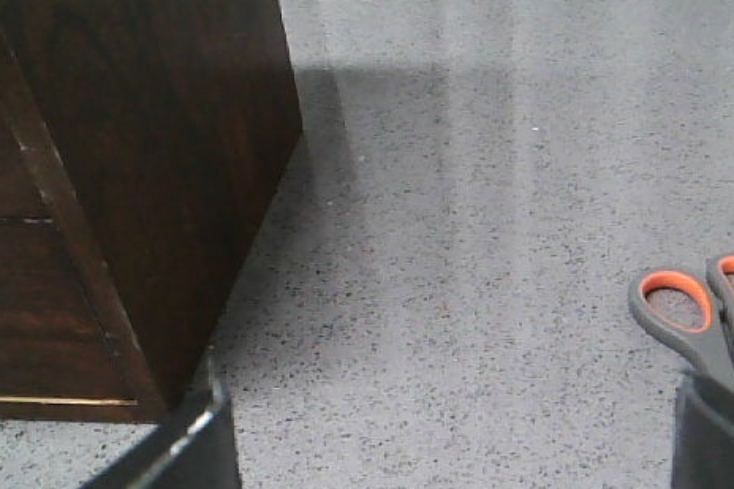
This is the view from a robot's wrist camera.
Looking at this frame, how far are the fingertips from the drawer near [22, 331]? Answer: about 10.2 inches
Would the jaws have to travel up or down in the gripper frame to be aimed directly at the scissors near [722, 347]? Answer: down
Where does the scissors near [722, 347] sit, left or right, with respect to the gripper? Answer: right
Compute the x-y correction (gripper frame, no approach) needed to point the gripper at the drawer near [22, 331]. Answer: 6.7 inches to the left / 3.0 inches down
